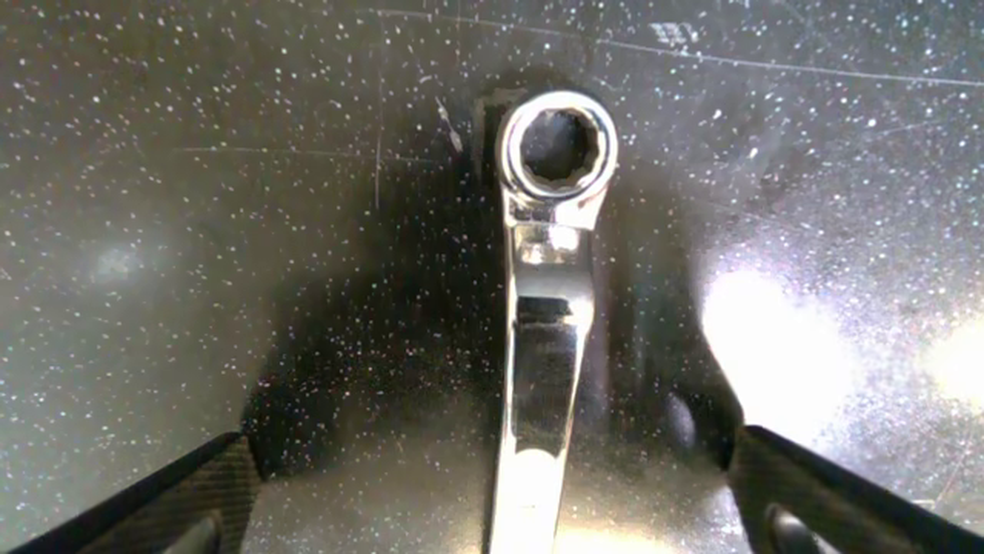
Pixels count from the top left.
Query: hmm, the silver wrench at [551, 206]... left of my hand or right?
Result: Hmm, right.
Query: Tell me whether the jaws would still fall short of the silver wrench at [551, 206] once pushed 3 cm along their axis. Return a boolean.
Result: False
